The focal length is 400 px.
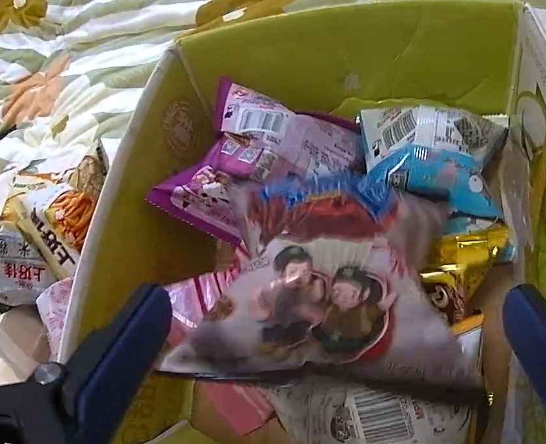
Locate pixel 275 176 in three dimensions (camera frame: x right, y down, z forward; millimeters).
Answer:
(1, -25, 221)

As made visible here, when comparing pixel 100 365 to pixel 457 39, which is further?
pixel 457 39

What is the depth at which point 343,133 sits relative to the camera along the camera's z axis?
0.845ft

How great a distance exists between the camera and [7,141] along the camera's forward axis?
82.7 centimetres

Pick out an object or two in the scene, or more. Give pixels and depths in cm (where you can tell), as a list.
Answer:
- Sponge Crunch bag (326,292)
- green cardboard box (352,46): 23.8 cm

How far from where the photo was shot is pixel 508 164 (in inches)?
9.34

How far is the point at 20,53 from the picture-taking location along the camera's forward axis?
0.92 meters

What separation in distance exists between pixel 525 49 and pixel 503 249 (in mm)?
121

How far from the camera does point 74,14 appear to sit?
0.93 metres

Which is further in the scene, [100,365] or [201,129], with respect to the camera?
[201,129]

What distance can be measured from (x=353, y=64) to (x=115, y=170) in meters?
0.17

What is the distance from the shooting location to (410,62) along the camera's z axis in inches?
9.31

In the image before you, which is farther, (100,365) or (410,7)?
(410,7)

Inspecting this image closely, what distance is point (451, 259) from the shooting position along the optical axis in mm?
194

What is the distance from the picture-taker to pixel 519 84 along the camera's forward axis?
204mm

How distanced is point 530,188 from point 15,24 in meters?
1.35

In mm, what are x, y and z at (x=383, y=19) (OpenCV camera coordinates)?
(67, -126, 216)
